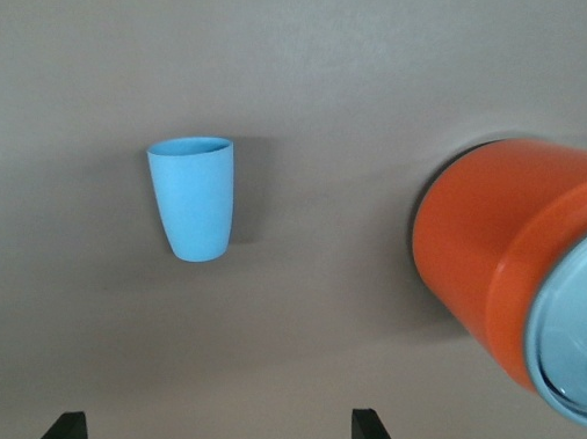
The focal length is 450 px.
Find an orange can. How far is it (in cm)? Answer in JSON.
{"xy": [516, 226], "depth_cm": 30.1}
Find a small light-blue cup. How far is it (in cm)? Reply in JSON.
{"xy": [191, 168], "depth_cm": 37.6}
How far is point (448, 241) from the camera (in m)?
0.377
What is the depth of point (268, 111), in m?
0.424
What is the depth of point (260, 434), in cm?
55.9
